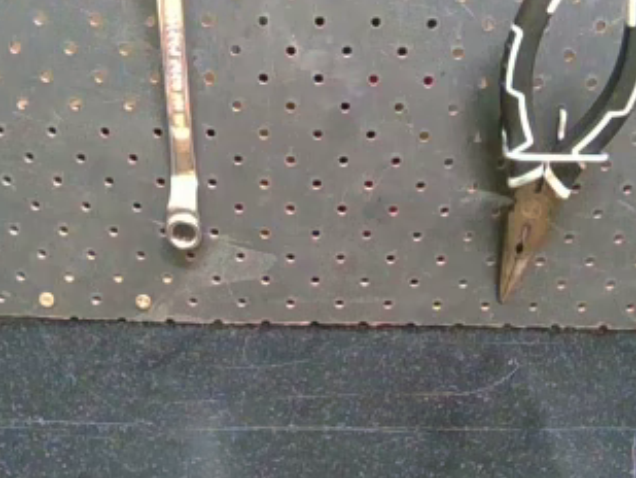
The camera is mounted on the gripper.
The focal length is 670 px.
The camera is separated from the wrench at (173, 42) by 304 mm.
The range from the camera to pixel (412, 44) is 309 mm.
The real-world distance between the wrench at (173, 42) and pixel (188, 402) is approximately 167 mm.
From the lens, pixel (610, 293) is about 356 mm away.
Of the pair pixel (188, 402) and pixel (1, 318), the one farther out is pixel (1, 318).
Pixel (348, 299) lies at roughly 357 mm from the camera.
